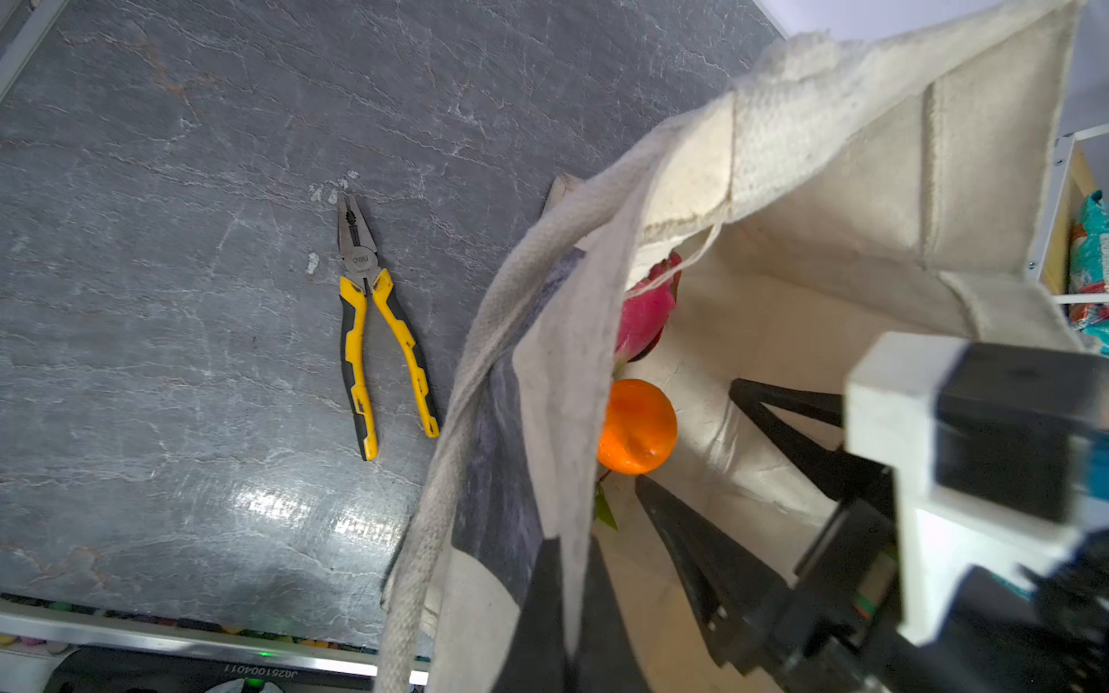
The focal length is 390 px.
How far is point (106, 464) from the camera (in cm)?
23.5
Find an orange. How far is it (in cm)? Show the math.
Location: (641, 420)
Endpoints: (631, 473), (650, 383)
Size in pixels = √((650 - 631)² + (473 - 383)²) = 92 px
Physical size ≈ 5.6 cm
Depth = focal length · physical size / size in pixels = 390 · 5.6 / 92 = 23.7 cm
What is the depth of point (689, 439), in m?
0.345
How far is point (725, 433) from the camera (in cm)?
33.4
